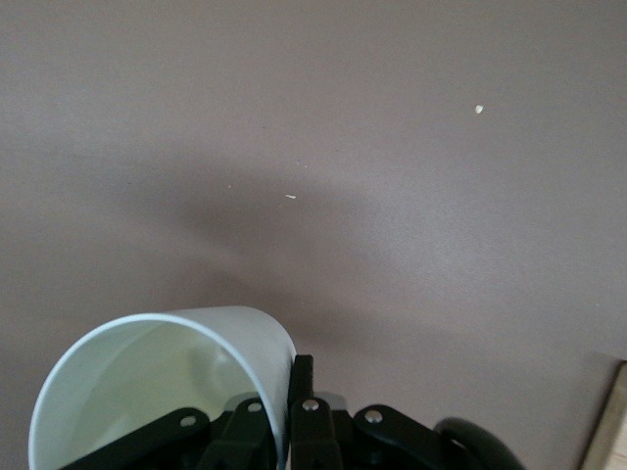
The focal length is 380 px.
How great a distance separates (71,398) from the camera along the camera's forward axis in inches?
5.18

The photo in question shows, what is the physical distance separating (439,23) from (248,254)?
0.181m

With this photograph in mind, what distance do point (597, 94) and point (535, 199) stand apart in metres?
0.072

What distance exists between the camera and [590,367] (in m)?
0.231

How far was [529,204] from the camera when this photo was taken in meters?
0.228

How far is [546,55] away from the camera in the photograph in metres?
0.225

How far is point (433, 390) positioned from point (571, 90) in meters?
0.200

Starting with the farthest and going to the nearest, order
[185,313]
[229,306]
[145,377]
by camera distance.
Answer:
[229,306] > [145,377] > [185,313]

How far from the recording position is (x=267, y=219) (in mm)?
235

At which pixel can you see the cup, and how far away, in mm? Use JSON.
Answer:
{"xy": [158, 376], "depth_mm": 176}

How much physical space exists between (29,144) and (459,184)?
270 millimetres

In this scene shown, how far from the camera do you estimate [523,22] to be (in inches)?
8.83

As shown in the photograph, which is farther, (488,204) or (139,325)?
(488,204)

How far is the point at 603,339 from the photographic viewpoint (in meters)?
0.230

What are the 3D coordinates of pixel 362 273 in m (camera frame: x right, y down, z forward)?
(0.029, 0.023, 0.234)

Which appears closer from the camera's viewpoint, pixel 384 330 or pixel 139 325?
pixel 139 325

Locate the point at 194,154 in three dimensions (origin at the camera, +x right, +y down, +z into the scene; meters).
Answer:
(-0.075, -0.051, 0.235)

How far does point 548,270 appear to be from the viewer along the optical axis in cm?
23.0
